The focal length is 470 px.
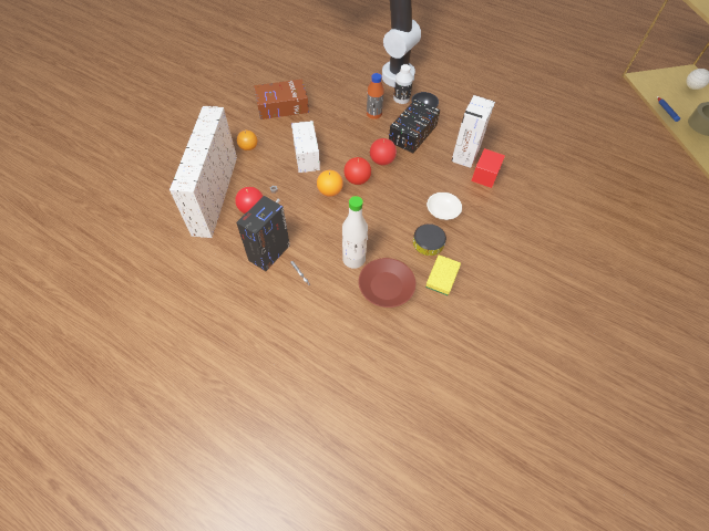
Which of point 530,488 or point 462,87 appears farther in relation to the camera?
point 462,87

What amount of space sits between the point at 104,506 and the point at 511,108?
5.084 feet

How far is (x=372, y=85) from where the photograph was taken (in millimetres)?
1418

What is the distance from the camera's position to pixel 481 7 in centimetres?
187.5

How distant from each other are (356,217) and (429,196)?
0.370m

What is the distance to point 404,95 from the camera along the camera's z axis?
5.005 feet

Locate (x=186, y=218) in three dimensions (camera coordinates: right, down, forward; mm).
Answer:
(-425, -119, 1182)

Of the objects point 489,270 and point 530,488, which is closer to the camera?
point 530,488

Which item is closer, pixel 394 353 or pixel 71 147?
pixel 394 353

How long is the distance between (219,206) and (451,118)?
0.789m

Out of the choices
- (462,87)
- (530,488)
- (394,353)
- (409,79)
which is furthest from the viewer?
(462,87)

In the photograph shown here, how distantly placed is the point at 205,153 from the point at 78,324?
51.1 cm

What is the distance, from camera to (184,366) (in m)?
1.057

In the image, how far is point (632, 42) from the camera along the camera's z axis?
1.763 meters

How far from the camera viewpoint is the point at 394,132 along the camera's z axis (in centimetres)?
140.7

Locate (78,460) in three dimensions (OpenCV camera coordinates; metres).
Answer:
(-0.562, 0.397, 0.948)

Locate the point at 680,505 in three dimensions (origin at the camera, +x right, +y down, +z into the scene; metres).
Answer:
(0.647, 0.475, 0.924)

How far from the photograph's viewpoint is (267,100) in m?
1.461

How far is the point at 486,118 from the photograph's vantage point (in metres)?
1.256

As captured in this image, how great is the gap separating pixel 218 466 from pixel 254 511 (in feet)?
0.378

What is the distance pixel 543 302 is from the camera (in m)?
1.161

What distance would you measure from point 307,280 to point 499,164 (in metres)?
0.642

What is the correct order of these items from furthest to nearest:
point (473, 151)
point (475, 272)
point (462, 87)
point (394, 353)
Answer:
point (462, 87) → point (473, 151) → point (475, 272) → point (394, 353)
